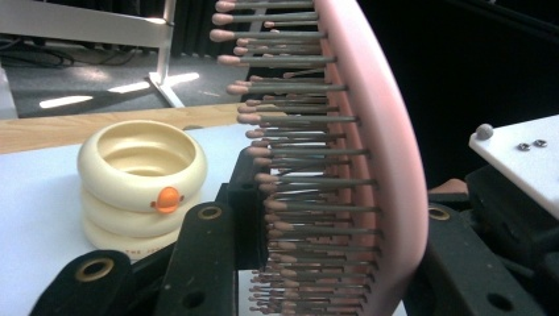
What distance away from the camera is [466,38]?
0.896 meters

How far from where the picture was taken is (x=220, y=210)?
76mm

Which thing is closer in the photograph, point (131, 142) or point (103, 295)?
point (103, 295)

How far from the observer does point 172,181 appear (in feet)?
0.744

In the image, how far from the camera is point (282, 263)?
8.2 centimetres

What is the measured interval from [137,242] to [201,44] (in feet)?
7.514

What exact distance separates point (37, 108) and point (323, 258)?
65.24 inches

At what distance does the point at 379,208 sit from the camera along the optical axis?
0.063 metres

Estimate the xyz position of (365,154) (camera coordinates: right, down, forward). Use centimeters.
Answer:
(1.9, -0.1, 6.1)

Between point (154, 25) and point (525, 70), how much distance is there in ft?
5.304

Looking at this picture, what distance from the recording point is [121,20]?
1.434m

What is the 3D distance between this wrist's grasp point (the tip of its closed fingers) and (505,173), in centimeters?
9.5

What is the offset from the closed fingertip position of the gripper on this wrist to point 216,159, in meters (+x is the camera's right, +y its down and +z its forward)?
(-0.102, -0.005, 0.310)

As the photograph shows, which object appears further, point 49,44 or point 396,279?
point 49,44

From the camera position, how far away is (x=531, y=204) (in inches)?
4.89

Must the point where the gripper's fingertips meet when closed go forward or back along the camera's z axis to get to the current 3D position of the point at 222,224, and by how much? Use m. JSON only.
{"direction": "back", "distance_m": 0.043}

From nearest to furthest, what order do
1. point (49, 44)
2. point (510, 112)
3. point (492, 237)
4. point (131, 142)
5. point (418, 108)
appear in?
point (492, 237) → point (131, 142) → point (510, 112) → point (418, 108) → point (49, 44)

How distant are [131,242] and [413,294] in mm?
242

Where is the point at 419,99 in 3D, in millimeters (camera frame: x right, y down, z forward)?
(517, -218, 1050)

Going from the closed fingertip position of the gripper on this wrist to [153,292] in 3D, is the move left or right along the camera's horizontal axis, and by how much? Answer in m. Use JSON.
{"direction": "left", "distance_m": 0.037}

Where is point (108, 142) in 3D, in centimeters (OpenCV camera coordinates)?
(-15.1, -1.4, 25.2)

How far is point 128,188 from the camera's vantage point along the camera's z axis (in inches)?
8.37

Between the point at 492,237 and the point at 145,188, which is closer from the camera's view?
the point at 492,237

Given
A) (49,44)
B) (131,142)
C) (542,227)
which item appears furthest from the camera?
(49,44)

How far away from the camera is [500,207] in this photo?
0.136 meters

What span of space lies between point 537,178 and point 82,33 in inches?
69.72

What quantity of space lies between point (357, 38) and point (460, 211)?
159 millimetres
